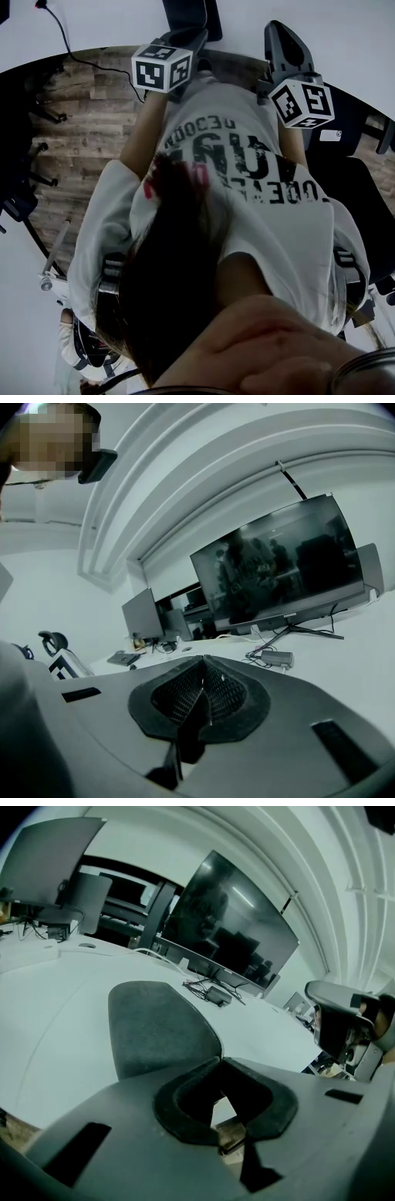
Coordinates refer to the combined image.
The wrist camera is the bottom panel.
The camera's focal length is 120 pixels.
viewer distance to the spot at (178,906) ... 30.4 centimetres
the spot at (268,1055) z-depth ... 29.0 centimetres
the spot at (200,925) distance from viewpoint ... 35.2 centimetres
